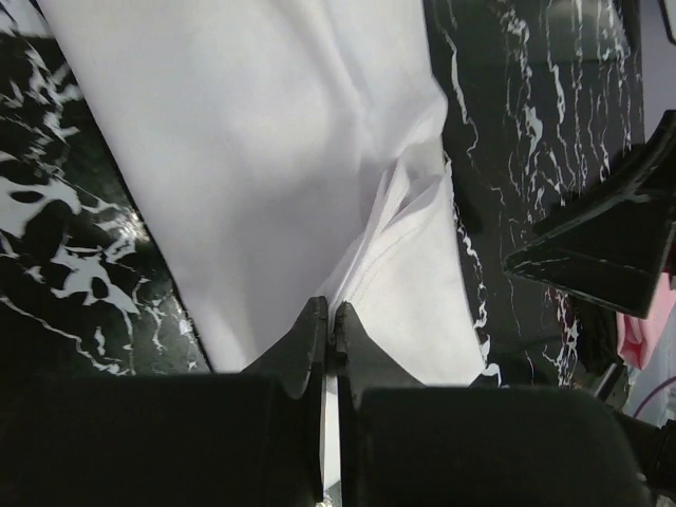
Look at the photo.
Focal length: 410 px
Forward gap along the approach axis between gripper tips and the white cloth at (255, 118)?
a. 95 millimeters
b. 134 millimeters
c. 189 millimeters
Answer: a
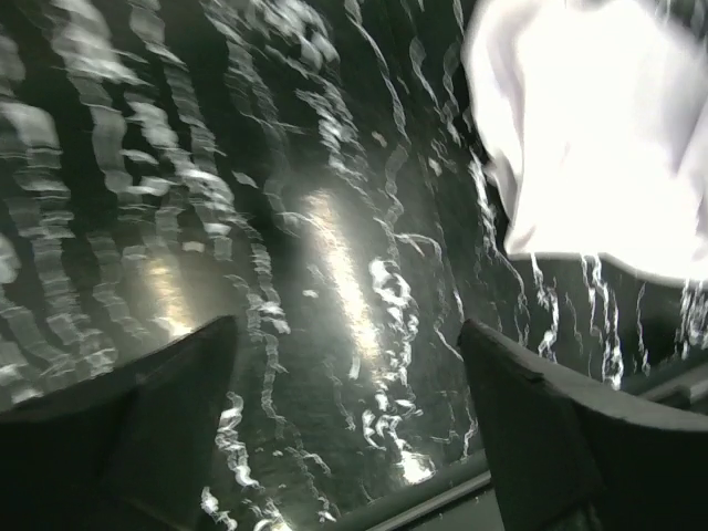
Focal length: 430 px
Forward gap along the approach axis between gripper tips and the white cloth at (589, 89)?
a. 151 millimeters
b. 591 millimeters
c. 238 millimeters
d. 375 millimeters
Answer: c
